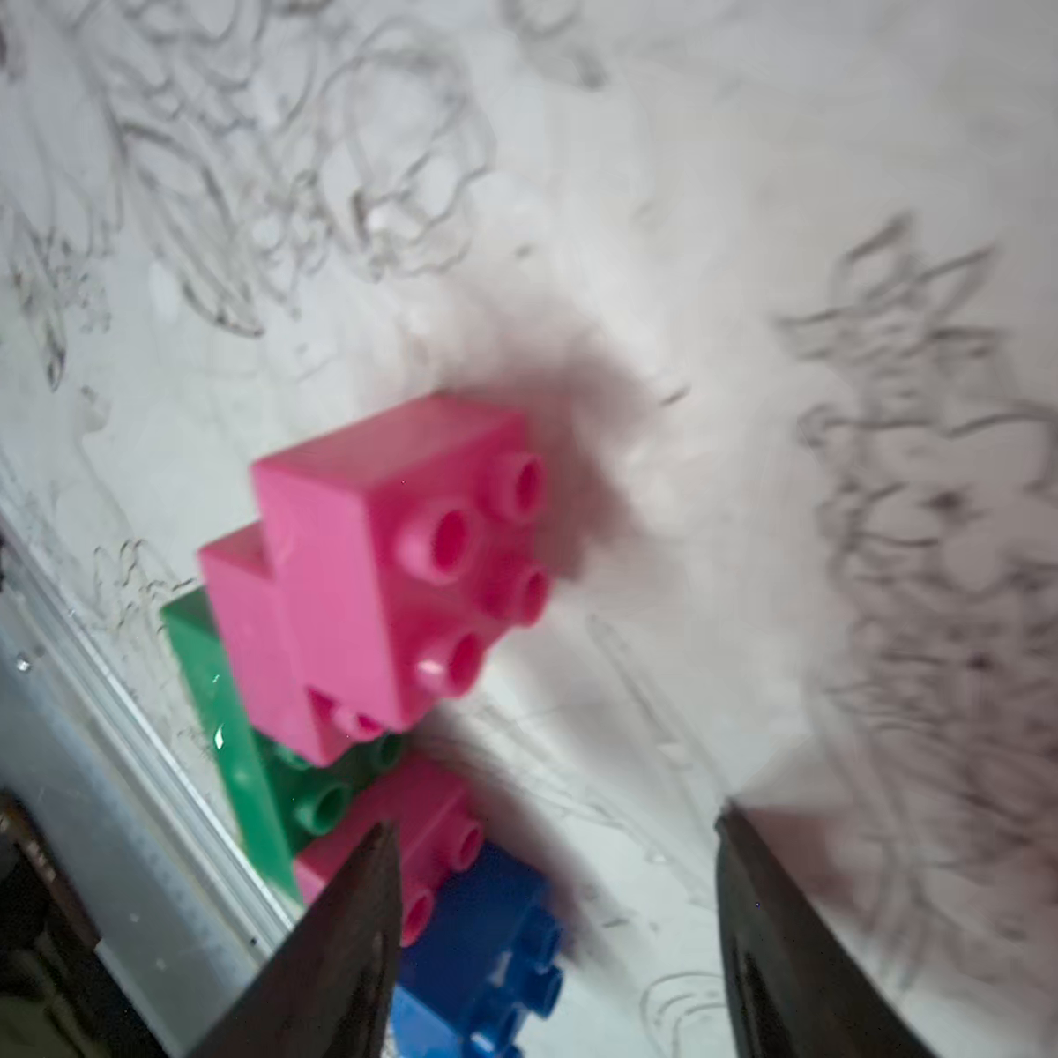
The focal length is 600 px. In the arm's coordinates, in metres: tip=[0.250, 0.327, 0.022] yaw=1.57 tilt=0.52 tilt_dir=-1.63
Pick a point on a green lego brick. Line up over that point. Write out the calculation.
Green lego brick: pixel (292, 799)
Spot straight below the gripper: (603, 786)
Gap right in the picture ≈ -0.050 m
Gap up in the picture ≈ -0.005 m
Picture right, in the arm's axes = (cos(yaw), sin(yaw)) = (cos(1.57), sin(1.57)) = (0.001, 1.000)
Picture up, in the arm's axes = (-sin(yaw), cos(yaw)) = (-1.000, 0.001)
Move = gap right × picture right + gap up × picture up = -0.050 × (0.001, 1.000) + (-0.005) × (-1.000, 0.001) = (0.005, -0.050) m
Goal = tip + move = (0.250, 0.327) + (0.005, -0.050) = (0.255, 0.277) m
Length of the move = √(0.005² + (-0.050)²) = 0.050 m
Lined up before the move (within 0.02 m)? 0.050 ≥ 0.02, so no
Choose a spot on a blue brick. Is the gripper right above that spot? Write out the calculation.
Blue brick: pixel (480, 975)
Spot straight below the gripper: (603, 786)
Gap right in the picture ≈ -0.013 m
Gap up in the picture ≈ -0.032 m
Picture right, in the arm's axes = (cos(yaw), sin(yaw)) = (cos(1.57), sin(1.57)) = (0.001, 1.000)
Picture up, in the arm's axes = (-sin(yaw), cos(yaw)) = (-1.000, 0.001)
Move = gap right × picture right + gap up × picture up = -0.013 × (0.001, 1.000) + (-0.032) × (-1.000, 0.001) = (0.032, -0.013) m
Goal = tip + move = (0.250, 0.327) + (0.032, -0.013) = (0.282, 0.314) m
Length of the move = √(0.032² + (-0.013)²) = 0.035 m
Lined up (within 0.02 m)? 0.035 ≥ 0.02, so no
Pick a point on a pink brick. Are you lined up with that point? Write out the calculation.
Pink brick: pixel (404, 504)
Spot straight below the gripper: (603, 786)
Gap right in the picture ≈ -0.014 m
Gap up in the picture ≈ 0.059 m
Picture right, in the arm's axes = (cos(yaw), sin(yaw)) = (cos(1.57), sin(1.57)) = (0.001, 1.000)
Picture up, in the arm's axes = (-sin(yaw), cos(yaw)) = (-1.000, 0.001)
Move = gap right × picture right + gap up × picture up = -0.014 × (0.001, 1.000) + 0.059 × (-1.000, 0.001) = (-0.059, -0.014) m
Goal = tip + move = (0.250, 0.327) + (-0.059, -0.014) = (0.191, 0.313) m
Length of the move = √((-0.059)² + (-0.014)²) = 0.061 m
Lined up (within 0.02 m)? 0.061 ≥ 0.02, so no
